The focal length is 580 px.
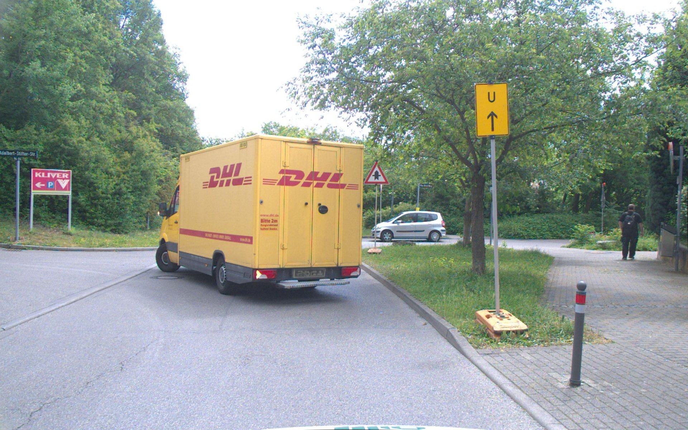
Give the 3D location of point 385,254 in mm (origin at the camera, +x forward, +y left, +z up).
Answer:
(18420, -1133, -1298)

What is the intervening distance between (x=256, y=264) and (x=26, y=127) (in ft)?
50.8

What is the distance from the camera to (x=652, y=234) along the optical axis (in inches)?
764

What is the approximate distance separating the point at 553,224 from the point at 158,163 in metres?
21.5

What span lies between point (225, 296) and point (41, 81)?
13.6 meters

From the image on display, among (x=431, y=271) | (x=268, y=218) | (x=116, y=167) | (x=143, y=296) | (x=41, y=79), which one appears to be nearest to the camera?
(x=268, y=218)

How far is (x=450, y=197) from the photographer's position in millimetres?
36268

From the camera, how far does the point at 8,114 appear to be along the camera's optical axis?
20.6m

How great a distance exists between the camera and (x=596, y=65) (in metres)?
11.3

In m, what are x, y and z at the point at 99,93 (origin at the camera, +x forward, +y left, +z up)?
(24.02, 10.39, 4.68)

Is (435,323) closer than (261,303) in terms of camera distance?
Yes

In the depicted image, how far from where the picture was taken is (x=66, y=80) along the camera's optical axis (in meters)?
20.9

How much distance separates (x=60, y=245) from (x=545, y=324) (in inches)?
638

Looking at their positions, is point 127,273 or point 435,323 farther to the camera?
point 127,273

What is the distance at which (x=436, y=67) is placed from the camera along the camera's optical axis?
9235mm

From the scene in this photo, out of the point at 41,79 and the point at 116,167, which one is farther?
the point at 116,167

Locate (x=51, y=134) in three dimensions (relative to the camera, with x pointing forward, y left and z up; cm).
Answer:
(2051, 1058, 259)

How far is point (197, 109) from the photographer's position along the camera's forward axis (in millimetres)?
36960

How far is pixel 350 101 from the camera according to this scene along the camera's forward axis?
12.5 meters

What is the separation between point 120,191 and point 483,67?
1685 cm

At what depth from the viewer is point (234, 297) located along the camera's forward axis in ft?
33.8

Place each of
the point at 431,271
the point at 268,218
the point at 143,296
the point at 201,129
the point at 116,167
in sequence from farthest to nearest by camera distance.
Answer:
the point at 201,129, the point at 116,167, the point at 431,271, the point at 143,296, the point at 268,218

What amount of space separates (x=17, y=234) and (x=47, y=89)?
5.06 metres
